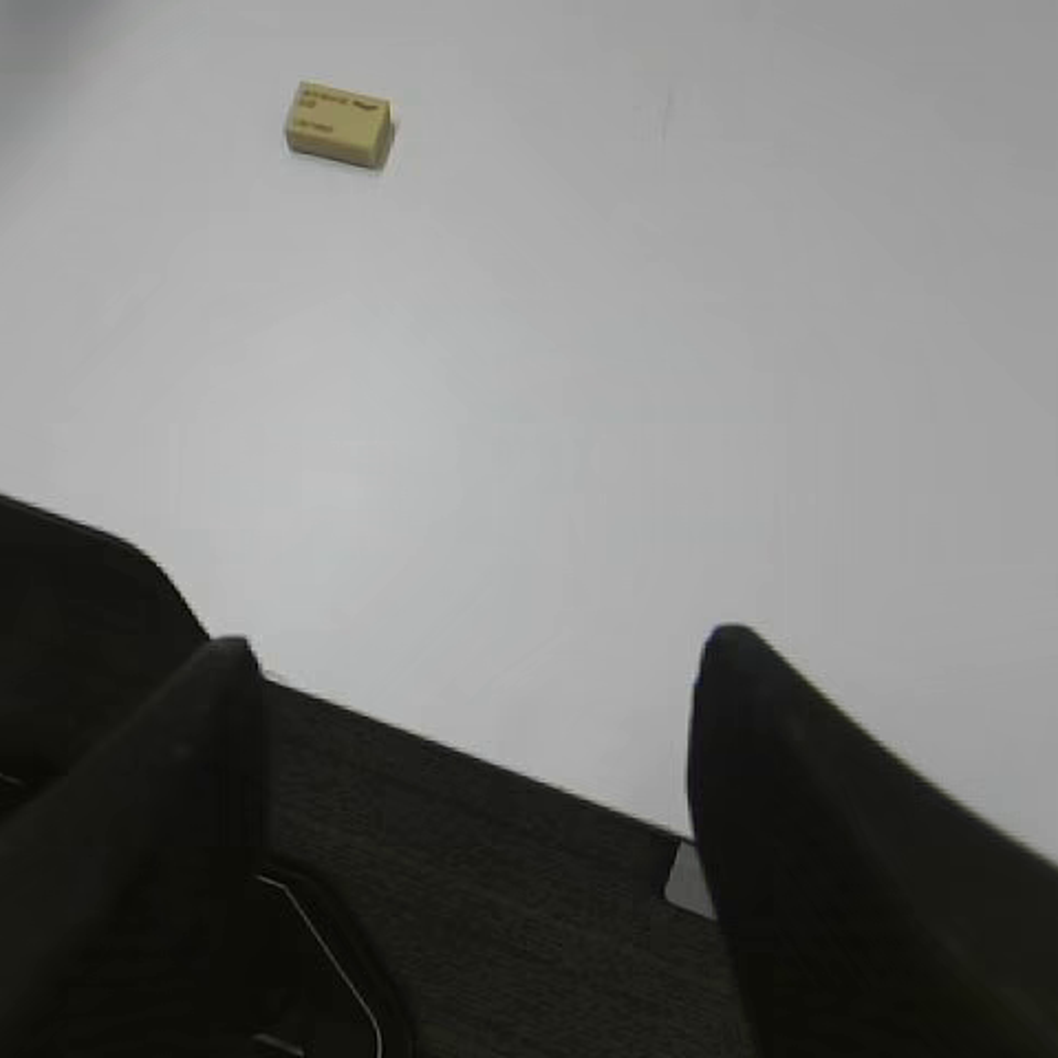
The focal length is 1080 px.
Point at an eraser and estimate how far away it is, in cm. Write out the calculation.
Pixel: (331, 122)
Edges: (289, 113), (392, 137)
Size in pixels = √((392 − 289)² + (137 − 113)²) = 106 px
Actual size ≈ 3.5 cm
Distance from the camera = focal length × actual size ÷ size in pixels = 1080 × 3.5 ÷ 106 = 35.7 cm
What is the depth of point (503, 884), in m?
0.922
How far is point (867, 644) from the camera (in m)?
0.314
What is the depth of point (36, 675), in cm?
95.8
